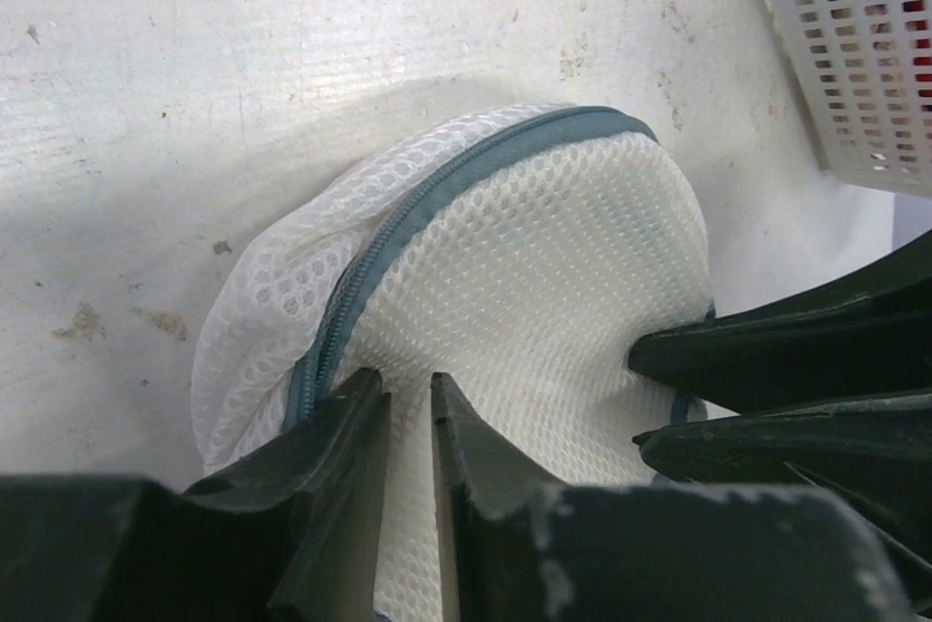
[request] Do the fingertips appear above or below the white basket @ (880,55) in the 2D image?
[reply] In the 2D image, the fingertips are below the white basket @ (880,55).
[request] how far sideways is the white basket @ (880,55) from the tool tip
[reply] Close to 22.0 cm right.
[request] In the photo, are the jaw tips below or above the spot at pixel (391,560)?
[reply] In the photo, the jaw tips are above the spot at pixel (391,560).
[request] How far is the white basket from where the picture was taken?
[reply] I'd say 26.2 cm.
